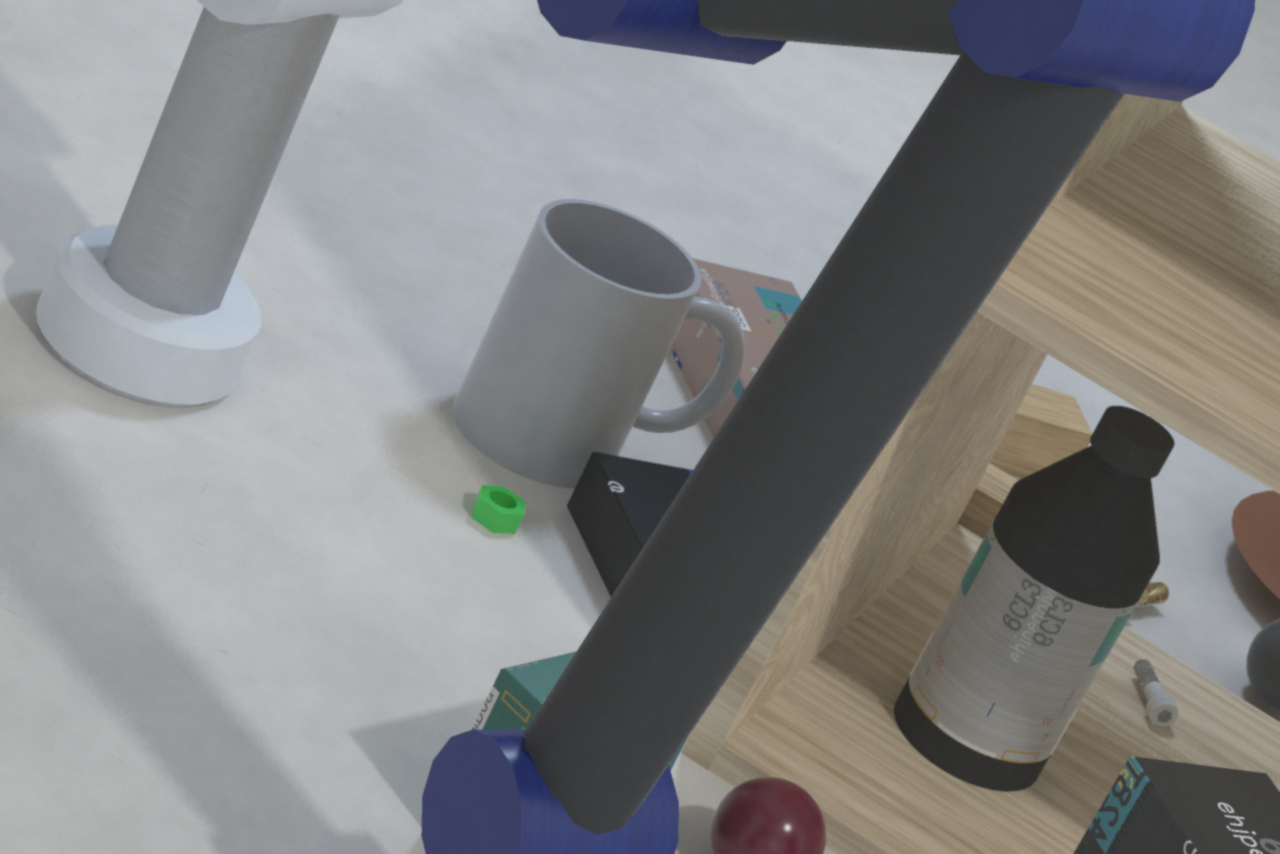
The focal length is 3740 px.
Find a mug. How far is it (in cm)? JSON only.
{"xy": [587, 344], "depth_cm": 154.3}
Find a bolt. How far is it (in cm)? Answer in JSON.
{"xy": [1155, 695], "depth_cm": 158.7}
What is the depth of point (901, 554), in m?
1.575
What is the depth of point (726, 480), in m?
1.094
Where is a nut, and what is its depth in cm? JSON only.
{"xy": [498, 509], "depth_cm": 152.1}
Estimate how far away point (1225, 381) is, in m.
1.343
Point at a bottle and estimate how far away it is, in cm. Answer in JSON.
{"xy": [1039, 609], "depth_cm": 144.7}
